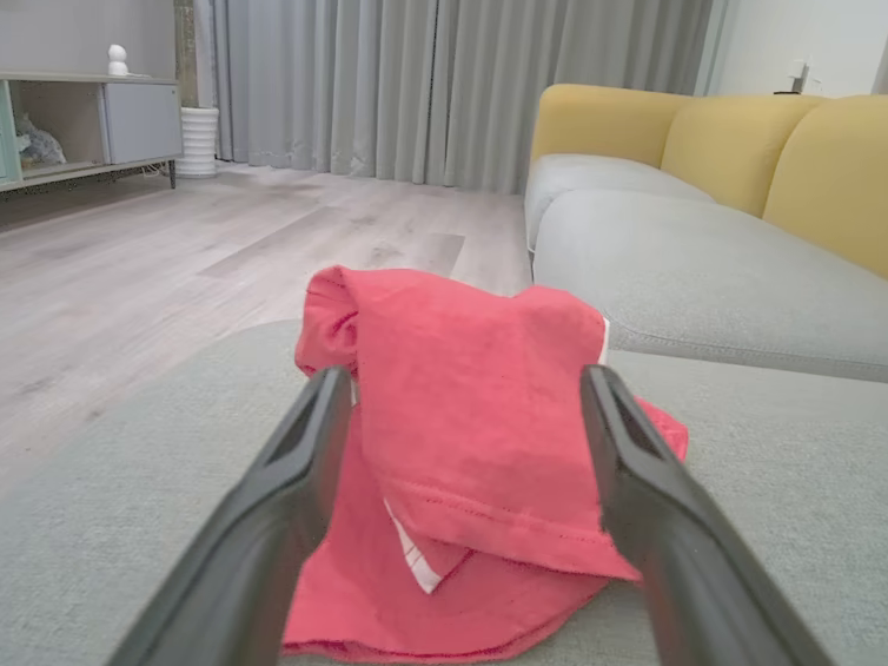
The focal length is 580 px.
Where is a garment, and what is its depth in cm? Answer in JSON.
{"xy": [466, 454], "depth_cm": 22.0}
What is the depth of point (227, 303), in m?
1.498
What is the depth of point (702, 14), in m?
3.270
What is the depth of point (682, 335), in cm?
65.9
